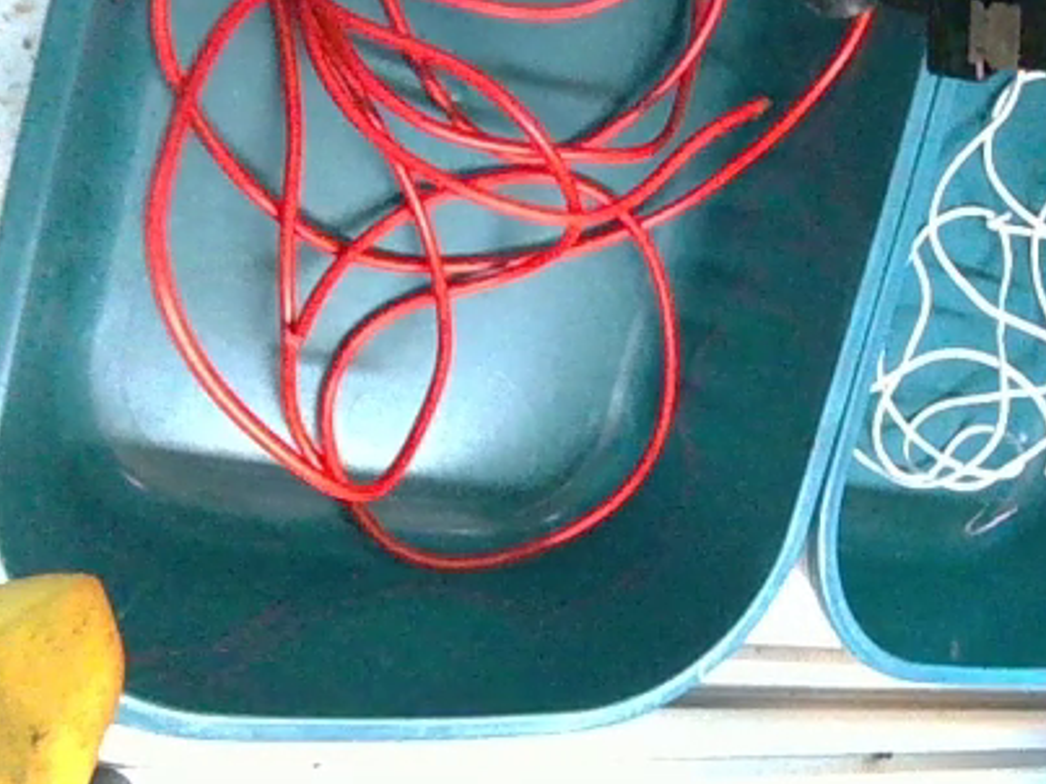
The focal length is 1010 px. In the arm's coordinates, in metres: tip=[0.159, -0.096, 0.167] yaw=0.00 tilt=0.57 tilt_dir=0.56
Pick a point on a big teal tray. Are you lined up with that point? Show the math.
Big teal tray: at (271, 629)
Where the gripper would land: (294, 311)
Error right in the image: about -0.013 m
Error up in the image: about -0.058 m
Image right, in the arm's axes = (cos(yaw), sin(yaw)) = (cos(0.00), sin(0.00)) = (1.000, 0.000)
Image up, in the arm's axes = (-sin(yaw), cos(yaw)) = (0.000, 1.000)
Move = error right * image right + error up * image up = -0.013 * (1.000, 0.000) + (-0.058) * (0.000, 1.000) = (-0.013, -0.058) m
Target = tip + move = (0.159, -0.096) + (-0.013, -0.058) = (0.146, -0.154) m
Distance to move = sqrt((-0.013)^2 + (-0.058)^2) = 0.059 m
Lined up (within 0.02 m)? 0.059 >= 0.02, so no
